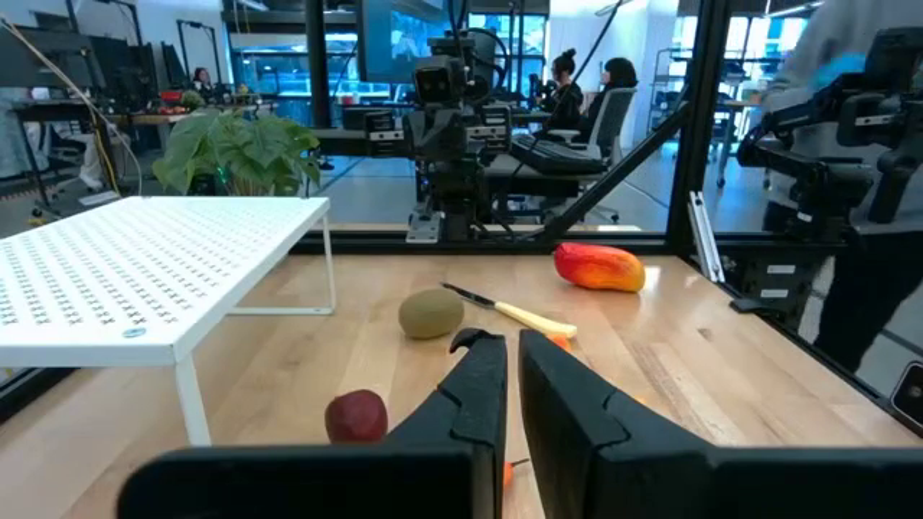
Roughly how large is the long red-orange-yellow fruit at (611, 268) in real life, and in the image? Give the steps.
True size: about 11.3 cm
Edges: (556, 263), (644, 271)
Size in the image = sqrt((644 - 556)^2 + (271 - 263)^2) = 88 px
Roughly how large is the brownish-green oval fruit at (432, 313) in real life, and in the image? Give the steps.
True size: about 6.9 cm
Edges: (399, 321), (462, 306)
Size in the image = sqrt((462 - 399)^2 + (321 - 306)^2) = 65 px
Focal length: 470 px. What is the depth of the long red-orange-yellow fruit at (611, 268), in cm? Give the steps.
Distance from the camera = focal length * true size / size in the image = 470 * 11.3 / 88 = 60.4 cm
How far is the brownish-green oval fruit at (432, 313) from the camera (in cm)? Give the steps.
Distance from the camera = focal length * true size / size in the image = 470 * 6.9 / 65 = 49.9 cm
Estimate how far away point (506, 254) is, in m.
0.760
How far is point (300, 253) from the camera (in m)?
0.749
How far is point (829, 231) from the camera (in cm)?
76.5
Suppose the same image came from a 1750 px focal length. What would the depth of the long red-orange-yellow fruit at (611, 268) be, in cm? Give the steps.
Distance from the camera = focal length * true size / size in the image = 1750 * 11.3 / 88 = 224.7 cm
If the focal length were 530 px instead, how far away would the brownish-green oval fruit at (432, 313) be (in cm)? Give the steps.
Distance from the camera = focal length * true size / size in the image = 530 * 6.9 / 65 = 56.3 cm
